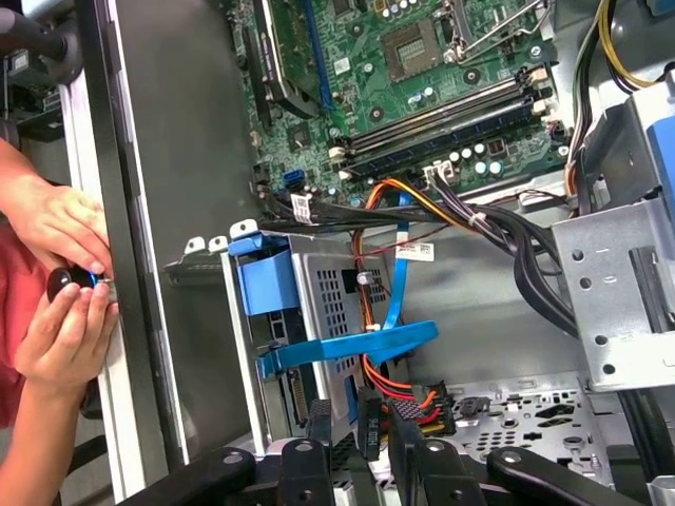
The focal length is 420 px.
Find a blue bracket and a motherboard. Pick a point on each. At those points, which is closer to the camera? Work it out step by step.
Blue bracket: pixel (317, 350), depth ≈ 16.4 cm
Motherboard: pixel (366, 90), depth ≈ 34.1 cm
Comparison: 16.4 < 34.1
Closer: blue bracket
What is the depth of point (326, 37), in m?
0.359
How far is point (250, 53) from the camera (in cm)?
38.1
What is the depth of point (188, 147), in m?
0.301
